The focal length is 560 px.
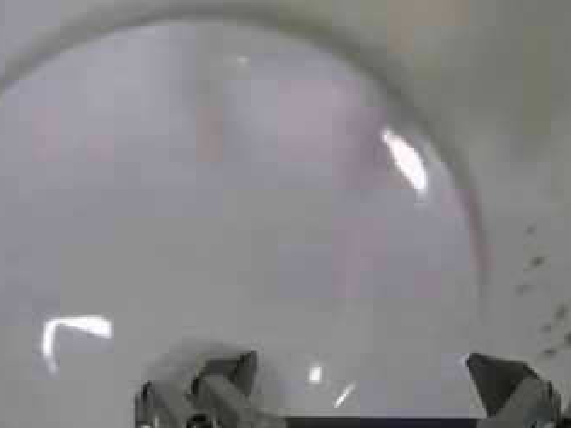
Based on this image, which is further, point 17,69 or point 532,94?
point 532,94

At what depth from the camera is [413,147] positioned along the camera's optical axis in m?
0.367

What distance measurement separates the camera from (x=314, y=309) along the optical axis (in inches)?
14.14

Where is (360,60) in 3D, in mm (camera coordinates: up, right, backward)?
(100, 50, -365)

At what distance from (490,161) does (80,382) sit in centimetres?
29.9

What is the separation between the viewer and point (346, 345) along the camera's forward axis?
1.185 feet

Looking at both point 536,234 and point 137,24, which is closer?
point 137,24

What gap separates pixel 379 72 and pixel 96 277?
0.219 meters

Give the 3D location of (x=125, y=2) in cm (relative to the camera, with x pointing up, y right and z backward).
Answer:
(12.7, -9.5, -34.9)

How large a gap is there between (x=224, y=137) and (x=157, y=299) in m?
0.107

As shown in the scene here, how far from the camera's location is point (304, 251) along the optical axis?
358mm

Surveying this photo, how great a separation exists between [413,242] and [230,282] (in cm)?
11.9

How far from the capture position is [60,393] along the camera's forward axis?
1.123 ft

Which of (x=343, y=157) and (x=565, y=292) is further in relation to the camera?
(x=565, y=292)

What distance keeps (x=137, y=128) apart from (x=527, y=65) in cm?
26.3

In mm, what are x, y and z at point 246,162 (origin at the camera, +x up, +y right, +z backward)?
(31, -23, -351)

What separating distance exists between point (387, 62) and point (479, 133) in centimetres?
8.0

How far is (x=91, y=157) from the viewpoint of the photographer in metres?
0.339

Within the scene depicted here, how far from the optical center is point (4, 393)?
1.107ft

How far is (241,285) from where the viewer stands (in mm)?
354

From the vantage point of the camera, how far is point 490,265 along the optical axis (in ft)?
1.235
